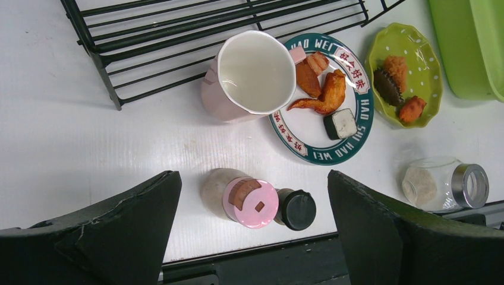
[request] Please say distance from gripper finger tip until the black-capped spice bottle.
[reply] 12.7 cm
[request] How much further along its pointing direction must the tool tip go to reach the level of the teal-rimmed plate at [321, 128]?
[reply] 19.5 cm
[request] Could you tell me how far to the left or right the pink mug is from the fingers?
[reply] Left 0.6 cm
[request] Relative to the gripper, how far over to the left or right is the pink-lidded jar?
[reply] Left 0.6 cm
[request] How deep is the pink-lidded jar relative to the fingertips, in the gripper's pointing direction?
[reply] 2.9 cm
[request] Along the gripper's pointing direction, how far is the fingertip plane from the pink mug?
[reply] 17.9 cm
